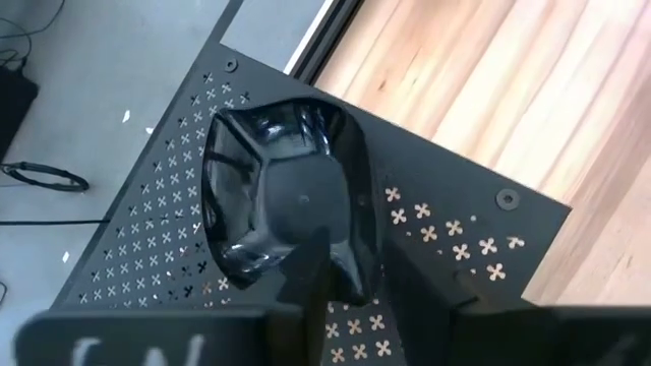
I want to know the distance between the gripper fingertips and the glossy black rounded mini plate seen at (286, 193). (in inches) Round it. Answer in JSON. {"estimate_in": 2}
